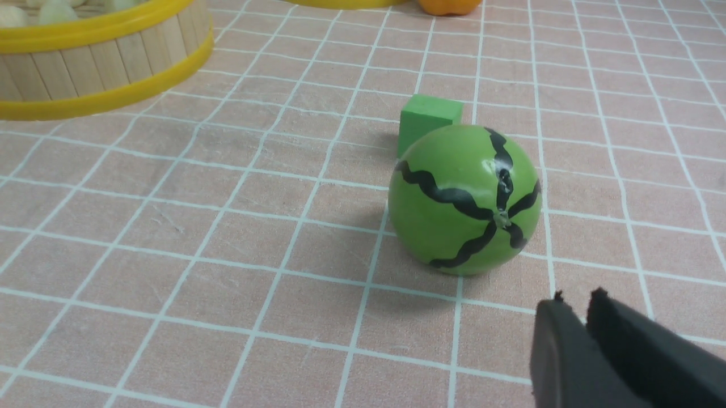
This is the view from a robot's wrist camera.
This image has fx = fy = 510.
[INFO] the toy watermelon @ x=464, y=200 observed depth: 8.9 inches
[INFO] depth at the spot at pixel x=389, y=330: 9.8 inches
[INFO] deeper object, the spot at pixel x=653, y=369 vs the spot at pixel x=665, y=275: the spot at pixel x=665, y=275
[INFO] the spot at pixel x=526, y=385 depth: 9.0 inches
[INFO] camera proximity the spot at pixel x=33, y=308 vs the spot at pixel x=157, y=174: the spot at pixel x=33, y=308
